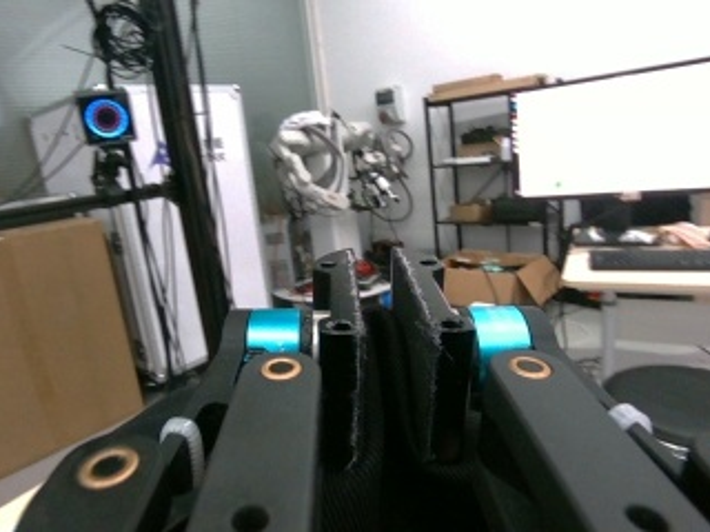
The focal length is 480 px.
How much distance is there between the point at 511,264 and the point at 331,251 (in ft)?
3.72

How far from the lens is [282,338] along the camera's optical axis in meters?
0.09

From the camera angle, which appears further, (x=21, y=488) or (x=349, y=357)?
(x=21, y=488)

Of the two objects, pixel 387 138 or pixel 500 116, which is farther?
pixel 387 138

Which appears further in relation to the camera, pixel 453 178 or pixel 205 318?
pixel 453 178

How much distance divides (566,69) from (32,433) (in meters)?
3.16

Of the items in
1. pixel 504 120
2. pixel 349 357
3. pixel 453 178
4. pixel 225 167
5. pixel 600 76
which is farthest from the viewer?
pixel 453 178

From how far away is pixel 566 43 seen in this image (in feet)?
9.07

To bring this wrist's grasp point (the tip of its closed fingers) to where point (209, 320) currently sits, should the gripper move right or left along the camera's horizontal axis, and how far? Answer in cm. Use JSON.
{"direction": "left", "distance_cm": 46.9}

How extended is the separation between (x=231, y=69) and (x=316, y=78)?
0.82 meters

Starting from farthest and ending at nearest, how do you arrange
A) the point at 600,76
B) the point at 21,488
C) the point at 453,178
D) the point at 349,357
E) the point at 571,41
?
1. the point at 453,178
2. the point at 571,41
3. the point at 21,488
4. the point at 600,76
5. the point at 349,357

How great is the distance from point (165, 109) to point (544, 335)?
1.47 meters

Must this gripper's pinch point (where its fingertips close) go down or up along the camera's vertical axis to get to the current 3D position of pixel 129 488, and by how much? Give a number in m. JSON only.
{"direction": "down", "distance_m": 0.018}

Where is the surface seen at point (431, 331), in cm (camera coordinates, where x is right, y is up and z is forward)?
(1.3, -1.1, 8.4)

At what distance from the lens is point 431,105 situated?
3.12 meters

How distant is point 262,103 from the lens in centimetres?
332.4

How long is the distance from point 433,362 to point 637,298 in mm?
1810

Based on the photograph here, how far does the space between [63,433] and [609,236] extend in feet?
6.92

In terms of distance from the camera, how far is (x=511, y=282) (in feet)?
8.20

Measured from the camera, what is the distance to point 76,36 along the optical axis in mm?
2463

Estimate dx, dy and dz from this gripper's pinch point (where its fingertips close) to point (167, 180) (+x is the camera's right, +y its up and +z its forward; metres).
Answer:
(-0.565, 0.263, 1.301)

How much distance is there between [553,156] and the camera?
5.201ft

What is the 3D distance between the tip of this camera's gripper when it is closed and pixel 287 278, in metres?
3.12

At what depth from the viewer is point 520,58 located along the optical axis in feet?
9.60

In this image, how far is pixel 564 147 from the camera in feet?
5.11

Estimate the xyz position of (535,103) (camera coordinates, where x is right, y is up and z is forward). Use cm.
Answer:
(57.2, 51.8, 156.6)

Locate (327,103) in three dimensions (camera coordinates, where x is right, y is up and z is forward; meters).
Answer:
(-0.224, 1.292, 3.810)
